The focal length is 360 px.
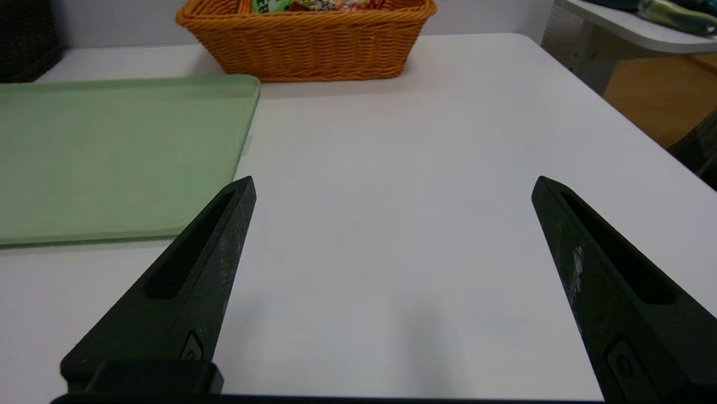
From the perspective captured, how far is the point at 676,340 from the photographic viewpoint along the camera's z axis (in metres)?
0.063

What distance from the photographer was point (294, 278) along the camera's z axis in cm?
23.5

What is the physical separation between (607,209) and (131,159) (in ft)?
1.340

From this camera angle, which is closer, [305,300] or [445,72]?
[305,300]

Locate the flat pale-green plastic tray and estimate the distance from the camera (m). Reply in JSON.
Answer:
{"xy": [111, 152], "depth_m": 0.343}

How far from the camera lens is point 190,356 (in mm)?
73

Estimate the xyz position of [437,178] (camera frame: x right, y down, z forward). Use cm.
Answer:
(6.5, -2.2, 30.9)

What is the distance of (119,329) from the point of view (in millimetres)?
65

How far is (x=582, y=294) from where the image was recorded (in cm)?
8.9

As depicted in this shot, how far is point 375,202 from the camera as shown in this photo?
287mm

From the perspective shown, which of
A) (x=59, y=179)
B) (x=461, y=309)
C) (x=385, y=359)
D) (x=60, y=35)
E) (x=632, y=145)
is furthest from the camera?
(x=60, y=35)

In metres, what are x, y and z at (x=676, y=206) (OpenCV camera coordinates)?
(0.244, 0.002, 0.278)

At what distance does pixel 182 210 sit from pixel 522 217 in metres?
0.260

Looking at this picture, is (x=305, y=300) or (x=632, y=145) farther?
(x=632, y=145)

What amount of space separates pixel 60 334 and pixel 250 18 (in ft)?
1.058

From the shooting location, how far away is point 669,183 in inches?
11.76

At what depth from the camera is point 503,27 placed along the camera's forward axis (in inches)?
23.03

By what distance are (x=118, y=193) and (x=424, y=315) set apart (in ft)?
0.866
